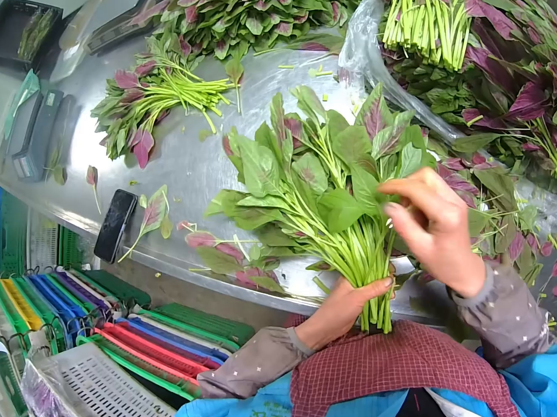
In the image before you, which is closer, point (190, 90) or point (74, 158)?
point (190, 90)

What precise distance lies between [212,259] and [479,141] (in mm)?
532

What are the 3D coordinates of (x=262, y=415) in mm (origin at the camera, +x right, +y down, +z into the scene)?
(-20, 194, 184)

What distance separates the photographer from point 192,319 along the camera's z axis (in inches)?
44.74

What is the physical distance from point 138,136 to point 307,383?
0.57m

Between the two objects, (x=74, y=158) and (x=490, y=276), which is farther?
(x=74, y=158)

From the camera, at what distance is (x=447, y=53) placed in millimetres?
245

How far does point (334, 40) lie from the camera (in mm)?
467

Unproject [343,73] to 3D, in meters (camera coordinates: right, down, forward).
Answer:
(0.121, -0.269, 0.446)

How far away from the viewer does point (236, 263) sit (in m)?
0.46

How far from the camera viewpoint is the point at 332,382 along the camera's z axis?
8.21 inches

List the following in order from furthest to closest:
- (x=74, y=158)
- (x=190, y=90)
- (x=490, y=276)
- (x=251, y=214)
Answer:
1. (x=74, y=158)
2. (x=190, y=90)
3. (x=251, y=214)
4. (x=490, y=276)

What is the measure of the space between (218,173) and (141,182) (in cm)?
19.8

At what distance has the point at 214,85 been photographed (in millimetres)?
488

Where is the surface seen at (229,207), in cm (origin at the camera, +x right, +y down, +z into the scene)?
(-6.4, -0.1, 33.6)

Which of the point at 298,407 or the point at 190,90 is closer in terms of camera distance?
the point at 298,407

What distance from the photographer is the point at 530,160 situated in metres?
0.31

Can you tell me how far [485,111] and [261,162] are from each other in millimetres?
369

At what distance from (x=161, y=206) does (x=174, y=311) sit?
0.89 metres

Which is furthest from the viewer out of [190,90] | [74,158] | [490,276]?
[74,158]

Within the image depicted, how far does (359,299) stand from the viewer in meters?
0.29

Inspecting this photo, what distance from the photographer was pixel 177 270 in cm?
45.6

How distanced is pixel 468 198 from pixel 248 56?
53.8 centimetres
